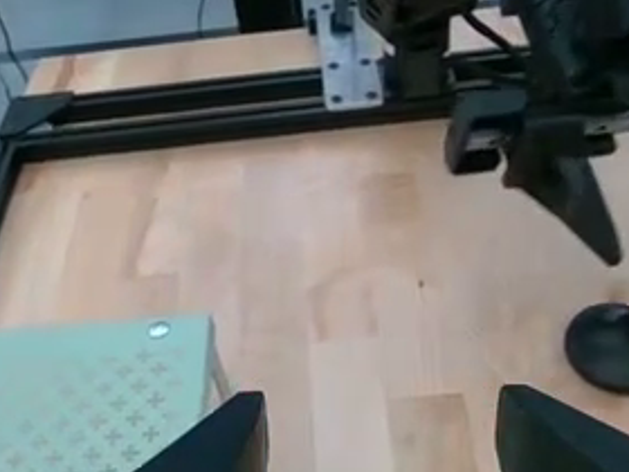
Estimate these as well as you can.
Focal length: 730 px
**Question:** Depth reading at the surface at <5, 84>? [mm]
**Answer:** 2400

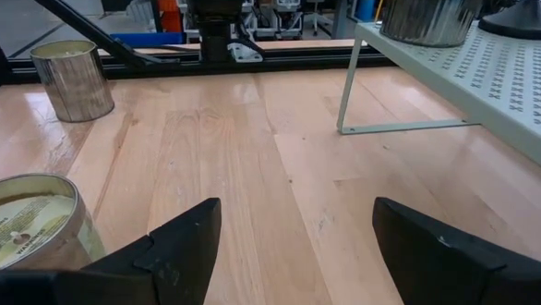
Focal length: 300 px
**Question:** Depth reading at the surface at <237, 121>? [mm]
**Answer:** 415

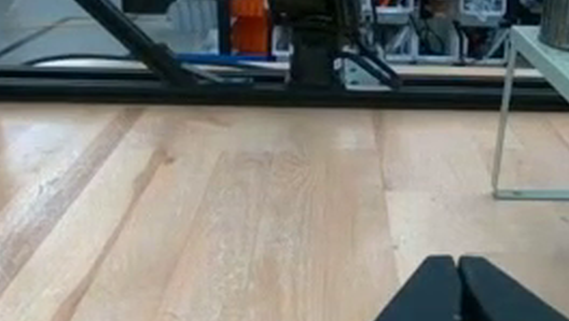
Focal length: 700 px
**Question:** Depth reading at the surface at <498, 22>? [mm]
**Answer:** 2220

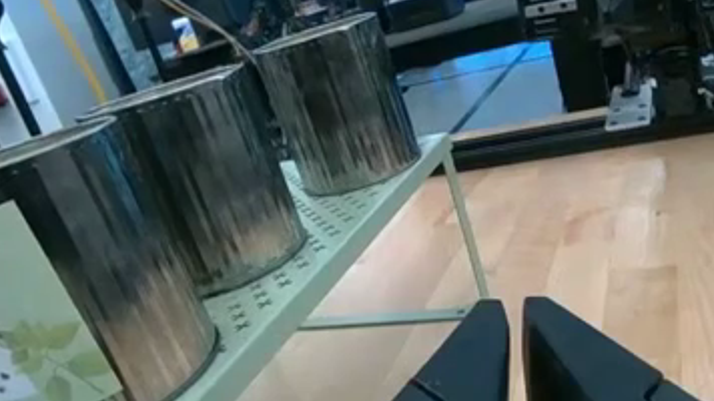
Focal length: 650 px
**Question:** Depth reading at the surface at <113, 207>? [mm]
**Answer:** 209

